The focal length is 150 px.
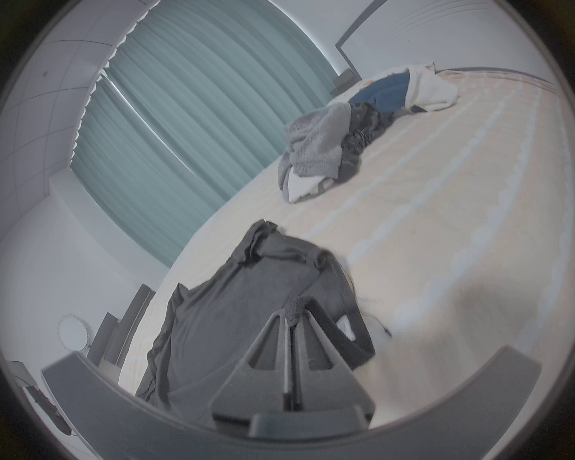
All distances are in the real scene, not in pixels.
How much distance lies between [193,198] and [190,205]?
11.1 centimetres

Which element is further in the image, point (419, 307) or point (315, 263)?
point (315, 263)

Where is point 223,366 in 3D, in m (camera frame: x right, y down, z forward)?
(-0.074, 0.159, 0.138)

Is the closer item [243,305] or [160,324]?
[243,305]

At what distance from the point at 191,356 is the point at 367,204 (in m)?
0.352

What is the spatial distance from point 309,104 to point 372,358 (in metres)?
1.646

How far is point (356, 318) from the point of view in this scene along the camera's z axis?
0.340 ft

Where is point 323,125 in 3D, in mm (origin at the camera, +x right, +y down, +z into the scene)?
(65, -188, 242)

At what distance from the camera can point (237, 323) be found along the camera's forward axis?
0.182 m

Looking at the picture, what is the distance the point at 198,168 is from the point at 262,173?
851mm

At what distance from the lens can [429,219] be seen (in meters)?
0.112

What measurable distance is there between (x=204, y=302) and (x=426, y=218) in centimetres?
37.6

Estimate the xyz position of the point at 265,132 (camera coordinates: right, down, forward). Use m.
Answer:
(-0.197, -0.903, 1.280)

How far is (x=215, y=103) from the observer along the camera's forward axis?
1.079m

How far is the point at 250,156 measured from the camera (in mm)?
1394

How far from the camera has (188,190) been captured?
151.5 centimetres

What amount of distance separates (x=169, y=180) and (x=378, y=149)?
1.930 m

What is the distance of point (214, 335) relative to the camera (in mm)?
193

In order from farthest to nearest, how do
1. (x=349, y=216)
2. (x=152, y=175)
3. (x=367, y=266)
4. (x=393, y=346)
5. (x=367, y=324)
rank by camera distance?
1. (x=152, y=175)
2. (x=349, y=216)
3. (x=367, y=266)
4. (x=367, y=324)
5. (x=393, y=346)

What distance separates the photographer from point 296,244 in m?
0.162

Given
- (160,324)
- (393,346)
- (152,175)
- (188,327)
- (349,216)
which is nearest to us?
(393,346)

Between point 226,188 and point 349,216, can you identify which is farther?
point 226,188

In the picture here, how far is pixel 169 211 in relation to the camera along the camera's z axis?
5.332 feet
